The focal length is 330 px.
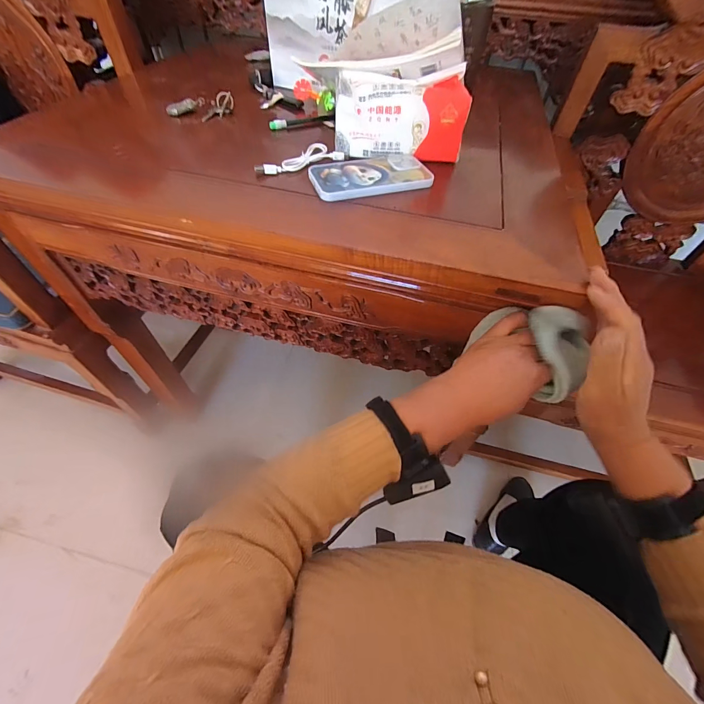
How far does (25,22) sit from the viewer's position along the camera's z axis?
2.327 ft

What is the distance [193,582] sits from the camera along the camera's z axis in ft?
0.749

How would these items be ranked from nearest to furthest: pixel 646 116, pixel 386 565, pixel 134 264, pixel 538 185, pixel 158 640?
pixel 158 640, pixel 386 565, pixel 538 185, pixel 134 264, pixel 646 116

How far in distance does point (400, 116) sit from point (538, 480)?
3.398 feet

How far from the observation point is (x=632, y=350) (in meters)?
0.292

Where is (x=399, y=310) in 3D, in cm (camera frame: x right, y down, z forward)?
(6.1, -5.4, 43.0)

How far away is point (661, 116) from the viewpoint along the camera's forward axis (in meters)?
0.656

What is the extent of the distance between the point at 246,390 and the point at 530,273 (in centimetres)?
108.5

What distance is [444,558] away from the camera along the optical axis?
309mm

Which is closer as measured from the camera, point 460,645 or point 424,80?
point 460,645

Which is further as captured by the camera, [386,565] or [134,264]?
[134,264]

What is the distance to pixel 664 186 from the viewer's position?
756 millimetres

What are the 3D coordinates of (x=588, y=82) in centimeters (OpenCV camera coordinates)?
(45.5, -51.9, 63.5)

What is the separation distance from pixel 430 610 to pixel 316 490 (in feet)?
0.411

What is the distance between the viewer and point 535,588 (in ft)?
0.886

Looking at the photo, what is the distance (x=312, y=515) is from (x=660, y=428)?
81.8 centimetres

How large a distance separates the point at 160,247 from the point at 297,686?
0.484m

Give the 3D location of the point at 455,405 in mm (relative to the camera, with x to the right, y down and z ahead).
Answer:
(102, 53, 326)

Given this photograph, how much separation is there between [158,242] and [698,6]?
3.023 feet

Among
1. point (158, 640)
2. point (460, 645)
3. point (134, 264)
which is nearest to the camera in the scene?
point (158, 640)

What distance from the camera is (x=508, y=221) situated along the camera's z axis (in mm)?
393

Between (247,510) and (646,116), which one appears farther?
(646,116)

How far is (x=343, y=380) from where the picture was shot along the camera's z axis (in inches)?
48.21
